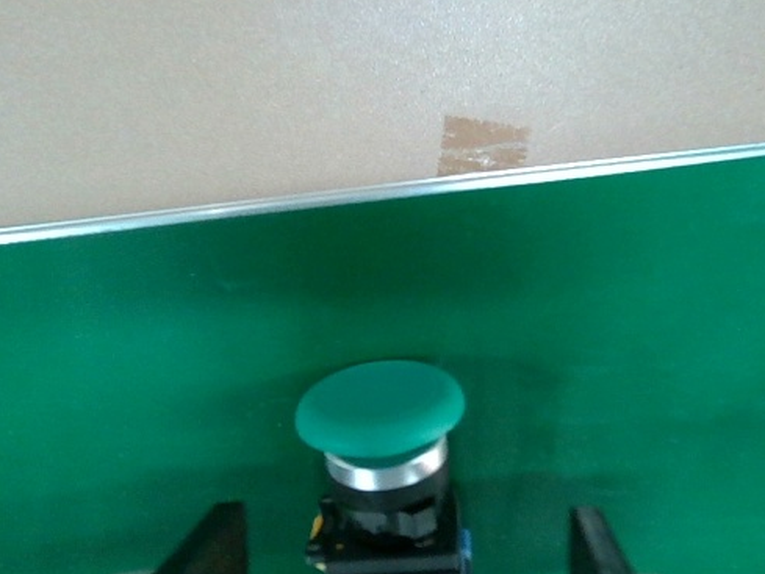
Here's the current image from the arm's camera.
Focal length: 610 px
(1) How much should the end effector move right or left, up or down, and forward or back to get to the green-capped button? [inches]
Solution: Looks like 0.2 inches left, 1.5 inches up and 0.7 inches back.
